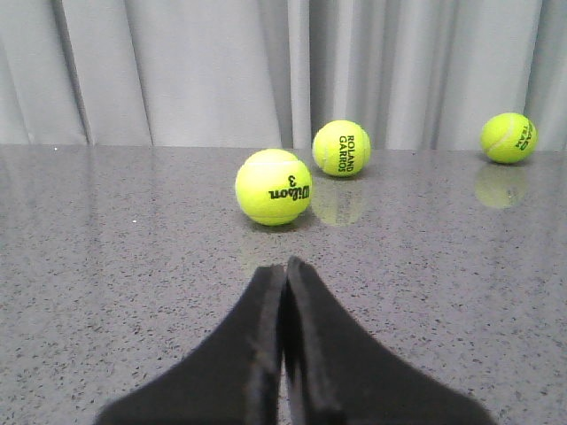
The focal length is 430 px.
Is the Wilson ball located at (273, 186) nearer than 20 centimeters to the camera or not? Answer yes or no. No
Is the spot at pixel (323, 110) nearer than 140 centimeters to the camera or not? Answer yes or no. Yes
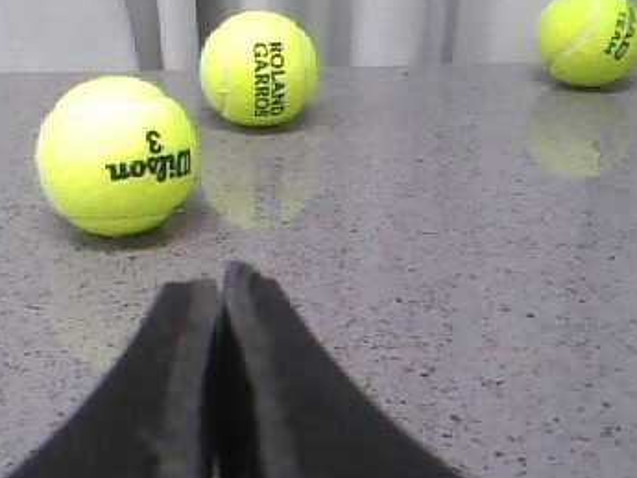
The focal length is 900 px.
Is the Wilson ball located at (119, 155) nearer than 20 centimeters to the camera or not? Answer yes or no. No
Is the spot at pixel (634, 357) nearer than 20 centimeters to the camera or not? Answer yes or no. No
